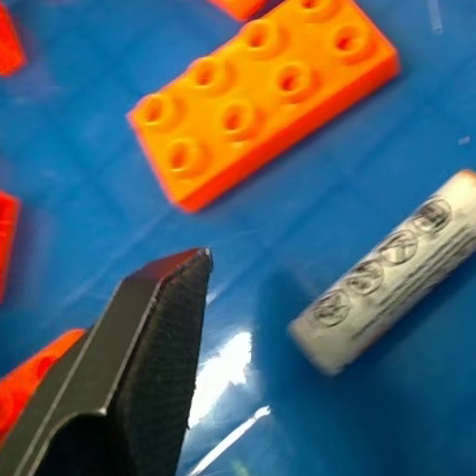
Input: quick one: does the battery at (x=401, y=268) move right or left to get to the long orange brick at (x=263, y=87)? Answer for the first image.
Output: left
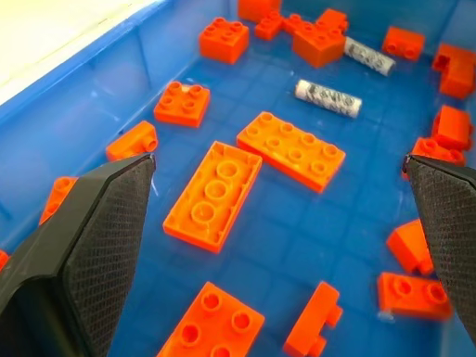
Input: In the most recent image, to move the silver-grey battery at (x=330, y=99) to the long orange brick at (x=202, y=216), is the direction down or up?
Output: down
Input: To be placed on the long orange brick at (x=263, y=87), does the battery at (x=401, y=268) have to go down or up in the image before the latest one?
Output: up
